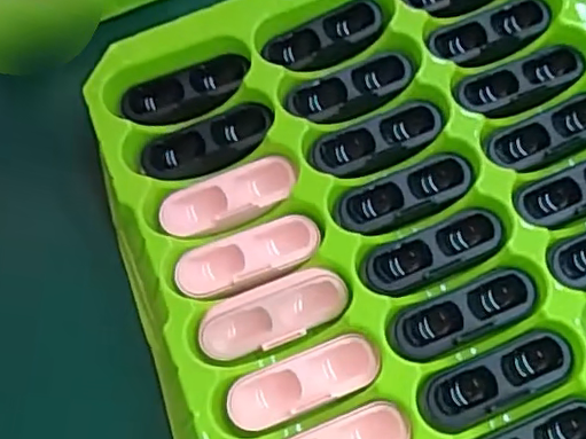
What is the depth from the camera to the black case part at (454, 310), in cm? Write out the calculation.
Opposite edges: (392, 347), (534, 283)
Real size across the line of sight ≈ 6.8 cm
Apparent size = √((534 − 392)² + (347 − 283)²) = 156 px
Focal length ≈ 660 px
Distance = focal length × real size / apparent size = 660 × 6.8 / 156 = 28.8 cm
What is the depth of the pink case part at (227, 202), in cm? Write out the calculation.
Opposite edges: (159, 226), (295, 173)
Real size across the line of sight ≈ 6.7 cm
Apparent size = √((295 − 159)² + (226 − 173)²) = 146 px
Distance = focal length × real size / apparent size = 660 × 6.7 / 146 = 30.3 cm
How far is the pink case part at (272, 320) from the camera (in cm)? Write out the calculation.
Opposite edges: (198, 344), (346, 285)
Real size across the line of sight ≈ 6.8 cm
Apparent size = √((346 − 198)² + (344 − 285)²) = 159 px
Distance = focal length × real size / apparent size = 660 × 6.8 / 159 = 28.2 cm
